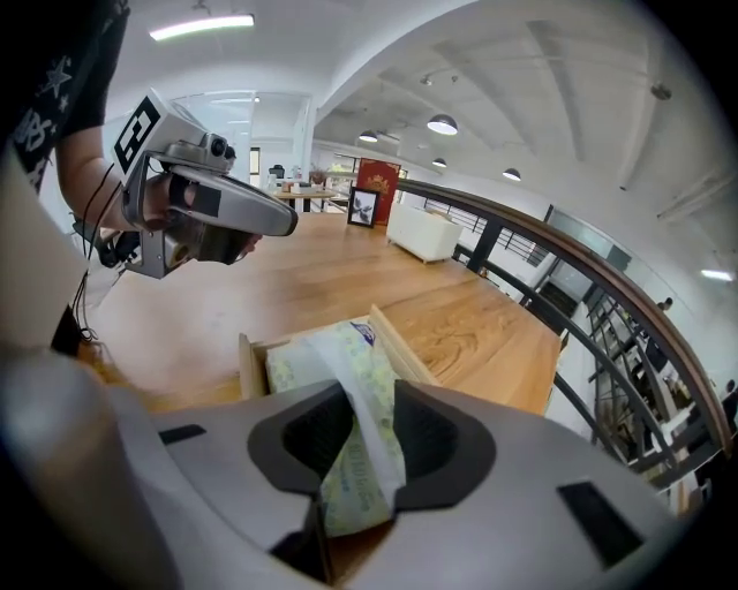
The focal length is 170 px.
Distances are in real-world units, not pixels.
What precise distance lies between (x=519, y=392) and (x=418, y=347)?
0.593 feet

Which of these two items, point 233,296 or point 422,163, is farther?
point 422,163

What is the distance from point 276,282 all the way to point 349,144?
7012 mm

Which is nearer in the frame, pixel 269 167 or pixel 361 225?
pixel 361 225

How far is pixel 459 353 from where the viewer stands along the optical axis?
24.9 centimetres

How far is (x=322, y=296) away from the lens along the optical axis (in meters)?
0.298

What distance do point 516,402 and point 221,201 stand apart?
396 mm

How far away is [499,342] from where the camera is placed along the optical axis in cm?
28.2

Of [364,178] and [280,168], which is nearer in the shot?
[364,178]

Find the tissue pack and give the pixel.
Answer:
(367, 398)

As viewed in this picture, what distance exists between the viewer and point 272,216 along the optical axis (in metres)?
0.116

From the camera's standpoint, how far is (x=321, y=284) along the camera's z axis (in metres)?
0.327

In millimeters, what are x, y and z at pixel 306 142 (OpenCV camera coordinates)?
(-1157, -2730, 2405)

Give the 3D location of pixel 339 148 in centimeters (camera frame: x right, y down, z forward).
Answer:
(-110.8, -518.0, 500.1)

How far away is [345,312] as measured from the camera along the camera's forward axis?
277 millimetres

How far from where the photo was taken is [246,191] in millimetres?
100

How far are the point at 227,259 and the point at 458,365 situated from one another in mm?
322

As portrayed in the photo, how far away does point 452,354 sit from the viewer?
245 mm
